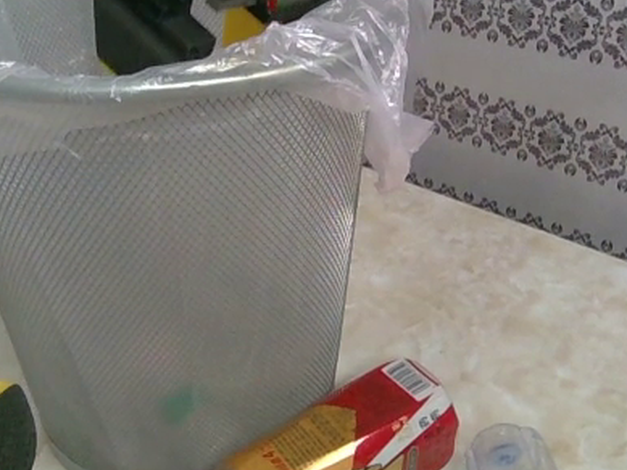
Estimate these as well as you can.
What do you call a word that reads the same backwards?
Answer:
A palindrome
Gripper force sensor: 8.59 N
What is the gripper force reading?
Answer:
The gripper force sensor reads 8.59 N.
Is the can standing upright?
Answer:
No, the can is lying on its side.
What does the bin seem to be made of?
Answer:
Metal mesh
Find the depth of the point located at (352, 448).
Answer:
36.2 centimeters.
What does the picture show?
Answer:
A silver mesh bin with a clear plastic liner stands on a pale mottled surface, with a red and gold can and a clear plastic item beside it and patterned wallpaper behind.
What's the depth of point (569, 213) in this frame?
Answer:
73.2 centimeters.
